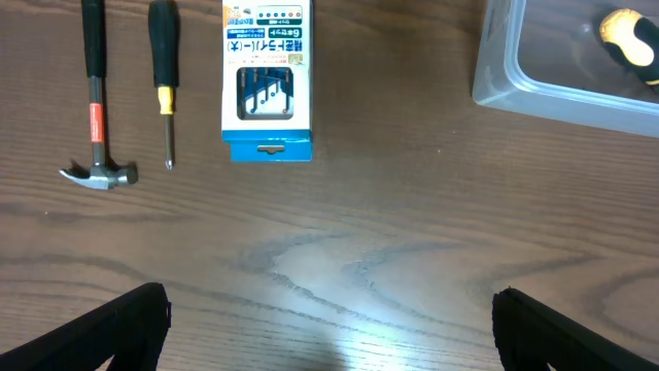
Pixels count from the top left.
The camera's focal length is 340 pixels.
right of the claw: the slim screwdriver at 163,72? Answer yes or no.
no
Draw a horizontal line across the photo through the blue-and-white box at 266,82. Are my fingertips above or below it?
In the photo, the fingertips are below the blue-and-white box at 266,82.
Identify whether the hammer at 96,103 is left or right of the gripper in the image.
To grasp the hammer at 96,103, the jaws have to slide left.
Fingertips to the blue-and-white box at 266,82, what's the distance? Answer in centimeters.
The straight-line distance between the gripper tips and the blue-and-white box at 266,82 is 23.9 centimeters.
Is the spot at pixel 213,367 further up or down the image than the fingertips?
In the image, the spot at pixel 213,367 appears further down.
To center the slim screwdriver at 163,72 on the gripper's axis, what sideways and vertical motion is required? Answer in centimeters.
The in-plane displacement from the gripper axis to the slim screwdriver at 163,72 amounts to 15.1 centimeters to the left and 3.2 centimeters up.
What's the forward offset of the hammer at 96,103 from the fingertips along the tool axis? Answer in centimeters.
In the pointing direction, the distance still to close between the jaws and the hammer at 96,103 is 23.7 centimeters.
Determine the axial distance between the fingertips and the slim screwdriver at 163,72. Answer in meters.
Along the gripper's pointing direction, the slim screwdriver at 163,72 lies ahead of the fingertips by 0.241 meters.
